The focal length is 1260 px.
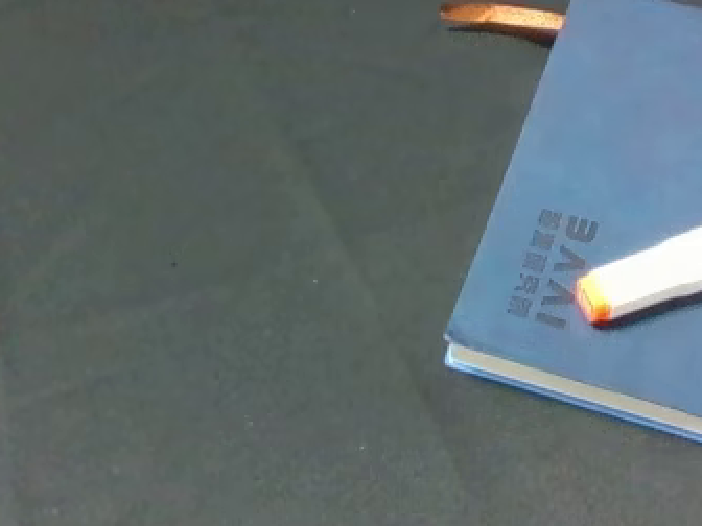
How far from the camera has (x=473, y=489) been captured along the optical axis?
1.209ft

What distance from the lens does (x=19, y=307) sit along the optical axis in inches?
16.11

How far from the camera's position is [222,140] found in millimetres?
444

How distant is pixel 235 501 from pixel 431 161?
13.8 centimetres

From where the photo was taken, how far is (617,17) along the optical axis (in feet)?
1.451

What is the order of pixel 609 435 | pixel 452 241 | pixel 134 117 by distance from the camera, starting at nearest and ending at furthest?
pixel 609 435
pixel 452 241
pixel 134 117

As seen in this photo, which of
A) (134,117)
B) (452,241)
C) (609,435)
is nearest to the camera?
(609,435)

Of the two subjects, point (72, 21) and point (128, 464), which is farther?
point (72, 21)

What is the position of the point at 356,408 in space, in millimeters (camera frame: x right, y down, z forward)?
(2, 44, 384)

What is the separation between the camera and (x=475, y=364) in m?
0.381

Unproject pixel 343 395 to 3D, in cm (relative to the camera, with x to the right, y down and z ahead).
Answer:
(-0.2, 4.1, 38.7)

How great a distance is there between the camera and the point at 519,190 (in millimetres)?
404

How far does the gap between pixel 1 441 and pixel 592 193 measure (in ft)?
0.650

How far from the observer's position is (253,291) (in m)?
0.409

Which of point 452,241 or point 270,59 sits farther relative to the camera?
point 270,59

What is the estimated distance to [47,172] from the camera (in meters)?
0.440

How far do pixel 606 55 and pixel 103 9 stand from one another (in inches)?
7.43

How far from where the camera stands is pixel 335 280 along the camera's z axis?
41.0 cm

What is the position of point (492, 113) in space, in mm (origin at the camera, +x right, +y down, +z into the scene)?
(50, -52, 445)

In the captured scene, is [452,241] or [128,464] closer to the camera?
[128,464]

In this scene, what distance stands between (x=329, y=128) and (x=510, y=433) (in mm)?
131

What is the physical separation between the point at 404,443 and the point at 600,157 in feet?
0.374

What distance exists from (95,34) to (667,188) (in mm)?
218
